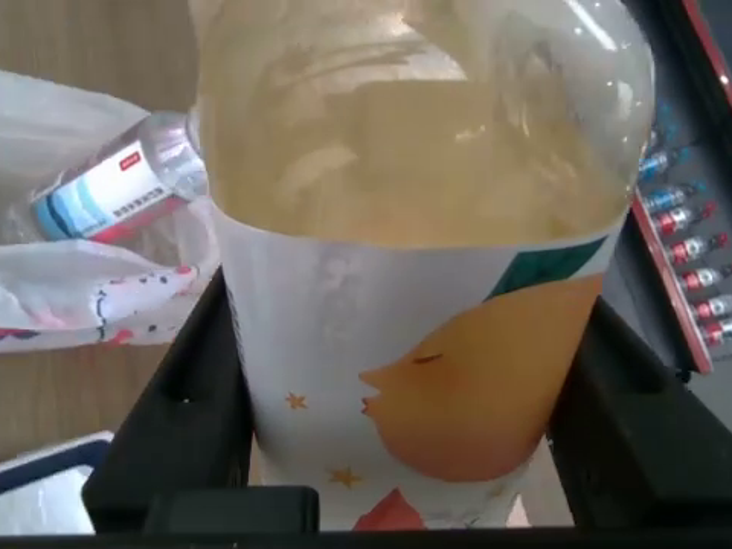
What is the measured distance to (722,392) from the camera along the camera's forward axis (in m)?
1.575

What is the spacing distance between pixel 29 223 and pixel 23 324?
9.5 centimetres

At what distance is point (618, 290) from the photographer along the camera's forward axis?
163.7 cm

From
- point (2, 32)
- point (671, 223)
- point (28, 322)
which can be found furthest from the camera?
point (671, 223)

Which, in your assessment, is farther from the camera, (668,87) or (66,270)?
(668,87)

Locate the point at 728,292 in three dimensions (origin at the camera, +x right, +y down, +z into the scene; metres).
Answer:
(1.077, 0.052, 1.513)

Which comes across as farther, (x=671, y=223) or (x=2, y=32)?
(x=671, y=223)

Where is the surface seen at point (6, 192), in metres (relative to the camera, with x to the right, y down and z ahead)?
(-0.257, -0.059, 0.341)

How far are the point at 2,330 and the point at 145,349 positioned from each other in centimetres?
11.8

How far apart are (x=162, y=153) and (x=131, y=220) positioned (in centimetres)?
5.8

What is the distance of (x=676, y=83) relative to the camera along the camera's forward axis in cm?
160.4

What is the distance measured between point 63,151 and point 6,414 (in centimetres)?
18.8

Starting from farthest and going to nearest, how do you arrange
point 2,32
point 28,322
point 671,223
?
1. point 671,223
2. point 2,32
3. point 28,322

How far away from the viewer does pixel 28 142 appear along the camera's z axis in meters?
0.335

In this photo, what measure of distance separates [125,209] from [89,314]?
0.069 m

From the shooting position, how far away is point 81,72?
1.318ft

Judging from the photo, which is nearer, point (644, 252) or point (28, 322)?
point (28, 322)

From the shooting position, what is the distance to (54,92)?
32.7cm

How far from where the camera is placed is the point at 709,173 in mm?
1552

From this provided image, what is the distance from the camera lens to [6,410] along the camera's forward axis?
29.2 centimetres

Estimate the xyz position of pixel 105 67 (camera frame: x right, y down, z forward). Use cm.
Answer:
(-23.2, -18.5, 42.8)

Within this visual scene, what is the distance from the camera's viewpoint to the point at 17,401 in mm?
297

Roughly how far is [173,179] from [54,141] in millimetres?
130
